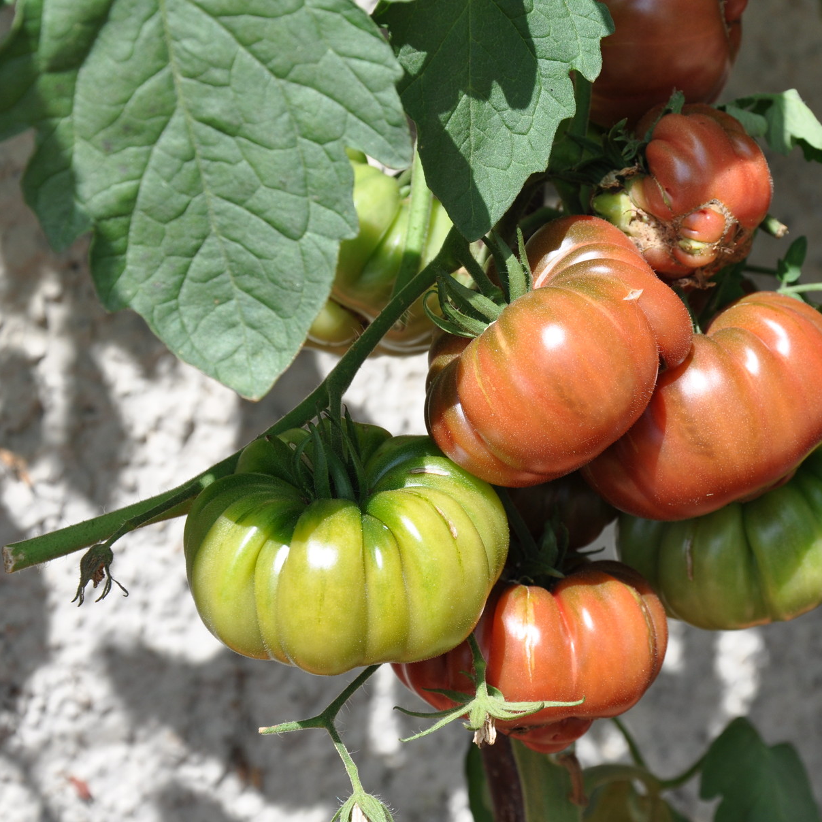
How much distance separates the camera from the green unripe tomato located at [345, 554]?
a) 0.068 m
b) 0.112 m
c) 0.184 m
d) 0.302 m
d
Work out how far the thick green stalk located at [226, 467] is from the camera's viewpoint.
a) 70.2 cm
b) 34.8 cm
b
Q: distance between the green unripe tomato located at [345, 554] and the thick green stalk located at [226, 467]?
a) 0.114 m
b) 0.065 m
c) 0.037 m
b
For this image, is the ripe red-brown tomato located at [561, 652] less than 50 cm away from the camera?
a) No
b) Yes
b
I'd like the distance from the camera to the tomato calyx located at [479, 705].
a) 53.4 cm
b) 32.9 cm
b
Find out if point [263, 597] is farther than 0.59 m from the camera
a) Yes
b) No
b
